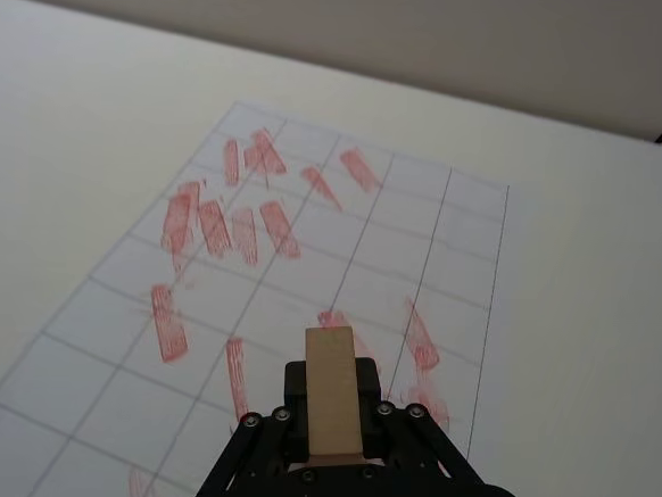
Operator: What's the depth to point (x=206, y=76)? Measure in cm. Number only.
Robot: 35.0
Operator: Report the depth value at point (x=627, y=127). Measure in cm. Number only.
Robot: 35.5
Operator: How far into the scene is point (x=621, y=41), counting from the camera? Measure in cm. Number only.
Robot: 31.8
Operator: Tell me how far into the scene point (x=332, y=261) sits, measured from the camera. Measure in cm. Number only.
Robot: 26.7
